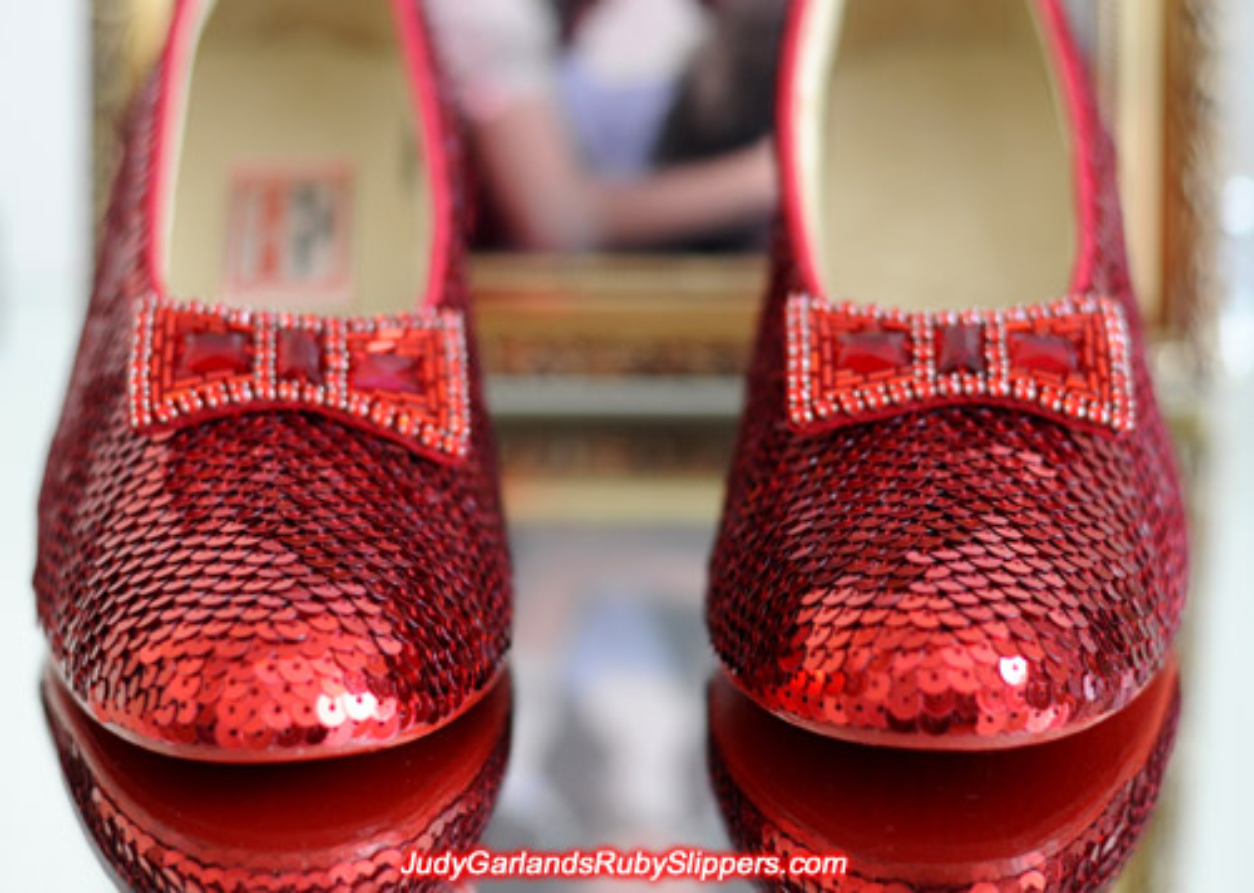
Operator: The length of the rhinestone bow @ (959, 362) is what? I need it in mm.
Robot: 60 mm
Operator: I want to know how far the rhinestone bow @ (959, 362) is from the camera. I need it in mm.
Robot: 355 mm
